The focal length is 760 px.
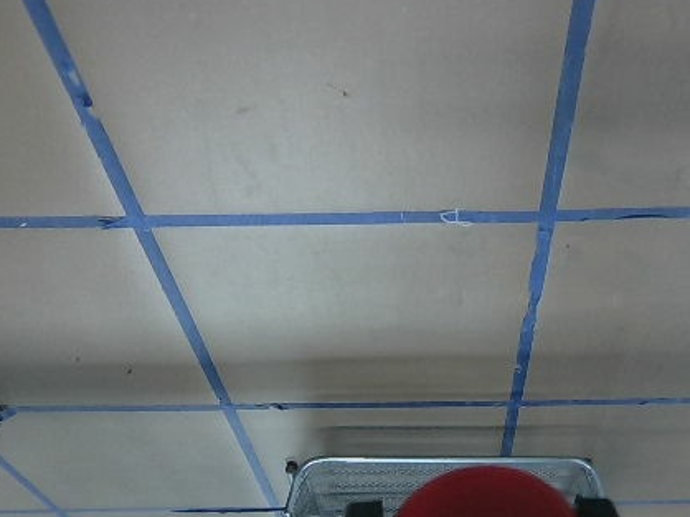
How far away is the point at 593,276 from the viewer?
0.481m

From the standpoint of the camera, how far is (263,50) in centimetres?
36.0

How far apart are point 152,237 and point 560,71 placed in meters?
0.260

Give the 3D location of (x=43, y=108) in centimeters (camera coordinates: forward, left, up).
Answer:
(39.9, 15.0, 7.5)

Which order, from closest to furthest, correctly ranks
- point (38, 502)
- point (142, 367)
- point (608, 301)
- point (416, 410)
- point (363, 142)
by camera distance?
point (363, 142) → point (608, 301) → point (142, 367) → point (416, 410) → point (38, 502)

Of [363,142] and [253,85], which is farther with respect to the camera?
[363,142]

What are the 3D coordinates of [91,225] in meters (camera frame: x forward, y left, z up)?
(0.469, 0.149, 0.019)

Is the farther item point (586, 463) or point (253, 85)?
point (586, 463)

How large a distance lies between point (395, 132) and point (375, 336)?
199 mm

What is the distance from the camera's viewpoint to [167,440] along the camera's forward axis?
0.710 m

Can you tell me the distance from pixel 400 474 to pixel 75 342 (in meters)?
0.320

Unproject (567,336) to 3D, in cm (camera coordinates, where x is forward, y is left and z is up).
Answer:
(53.9, -16.0, -5.6)

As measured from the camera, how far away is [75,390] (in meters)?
0.640

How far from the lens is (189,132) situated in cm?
40.5

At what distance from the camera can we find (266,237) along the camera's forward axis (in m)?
0.469

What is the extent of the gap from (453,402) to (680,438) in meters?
0.220

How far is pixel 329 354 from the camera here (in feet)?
1.886

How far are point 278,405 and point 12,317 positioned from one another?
0.213m

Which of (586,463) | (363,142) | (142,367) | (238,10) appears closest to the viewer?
(238,10)

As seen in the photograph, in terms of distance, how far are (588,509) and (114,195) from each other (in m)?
0.362

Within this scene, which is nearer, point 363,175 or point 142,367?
point 363,175

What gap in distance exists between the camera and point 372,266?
1.598ft

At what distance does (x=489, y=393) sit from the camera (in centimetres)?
61.3
